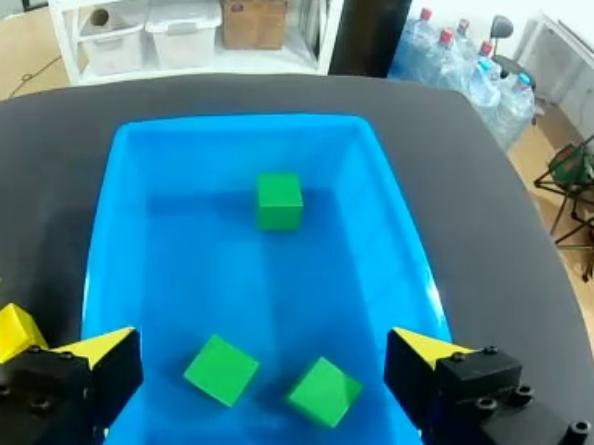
How far does the spot at pixel (112, 116) lie from the point of view of this shot?
298 millimetres
How far back from the lens is the spot at pixel (378, 207)?
206 millimetres
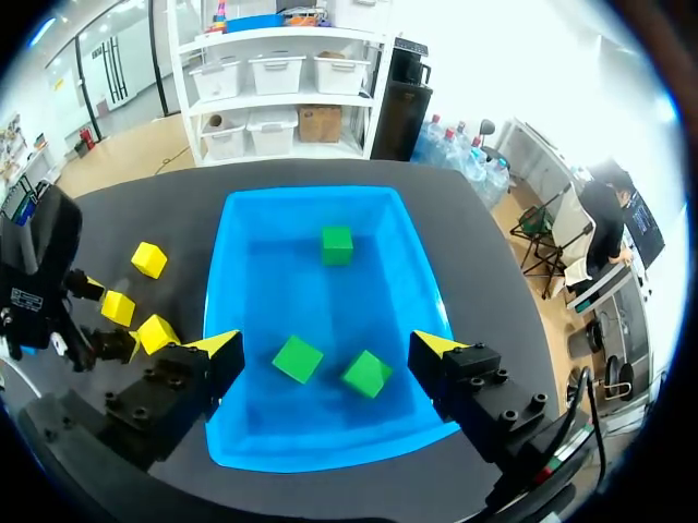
How far does the spot at pixel (498, 159) lie from the point of view of this shot?
1109 millimetres
How far back from the lens is the spot at pixel (458, 218)?
321 millimetres
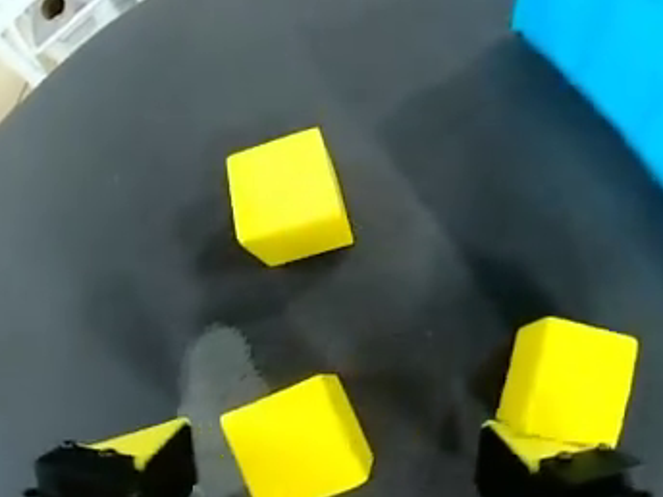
How far does the spot at pixel (438, 390) lie from the point of view of this shot?
120 millimetres
How far back from the lens is the spot at pixel (631, 372)?
85 millimetres
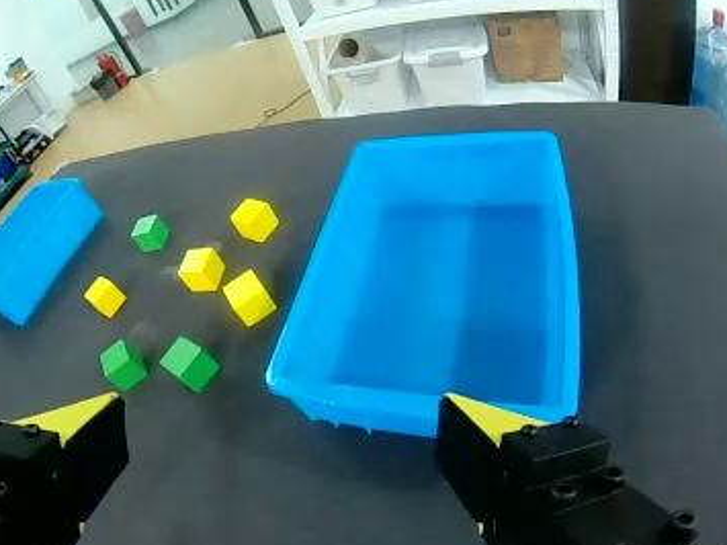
How far does the spot at pixel (103, 523) lie from the point of view of this shot?
263 millimetres
How far back from the lens is the spot at pixel (539, 99)?
1391 millimetres
